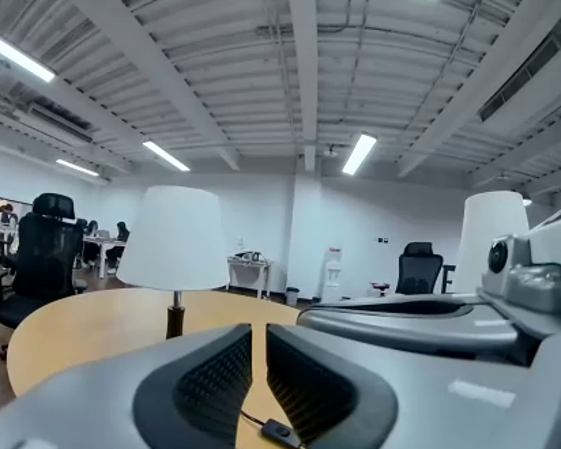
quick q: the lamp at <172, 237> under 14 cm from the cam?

No.

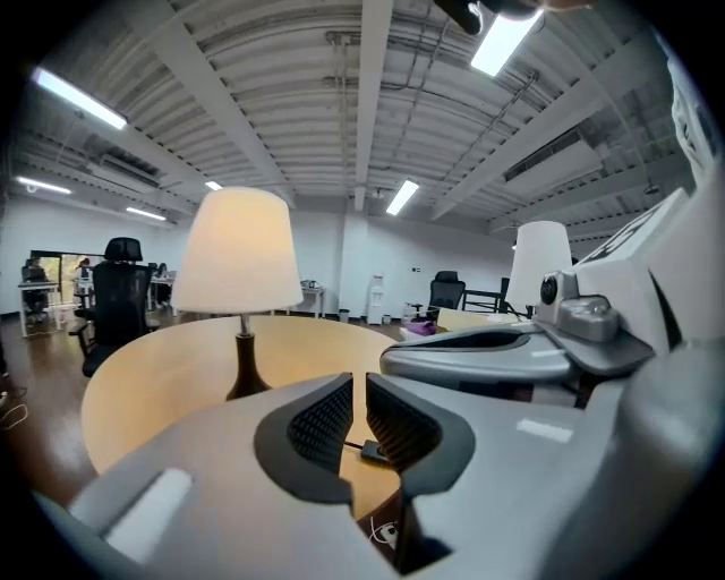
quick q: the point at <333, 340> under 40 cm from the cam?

No.

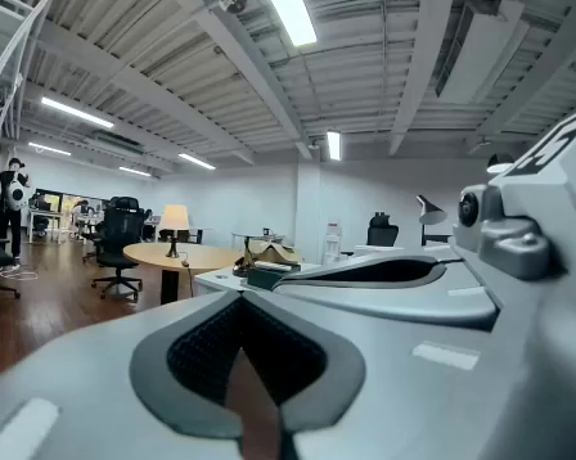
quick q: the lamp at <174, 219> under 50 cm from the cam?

No.

